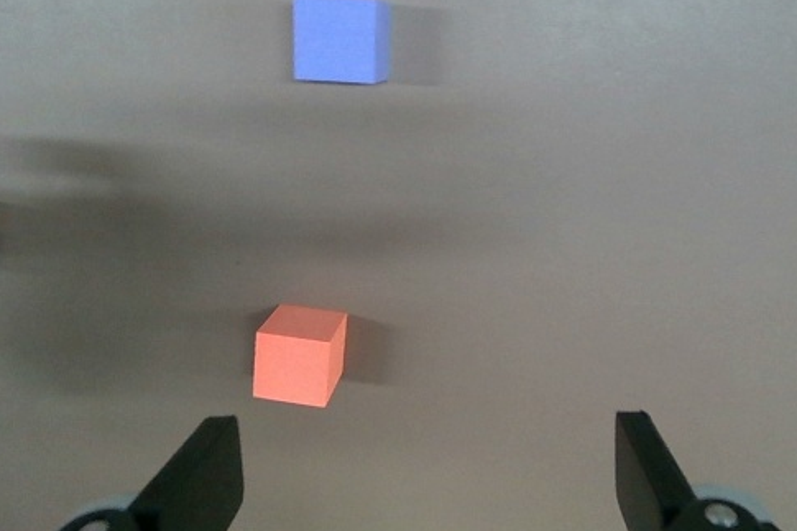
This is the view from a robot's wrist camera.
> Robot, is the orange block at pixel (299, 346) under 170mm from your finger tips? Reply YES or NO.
NO.
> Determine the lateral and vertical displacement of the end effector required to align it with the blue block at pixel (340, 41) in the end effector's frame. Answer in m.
Left by 0.079m, up by 0.133m.
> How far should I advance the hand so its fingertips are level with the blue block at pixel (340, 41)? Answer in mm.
307mm.
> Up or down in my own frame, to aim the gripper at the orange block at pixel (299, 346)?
Down.
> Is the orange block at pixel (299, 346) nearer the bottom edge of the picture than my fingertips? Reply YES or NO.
NO.
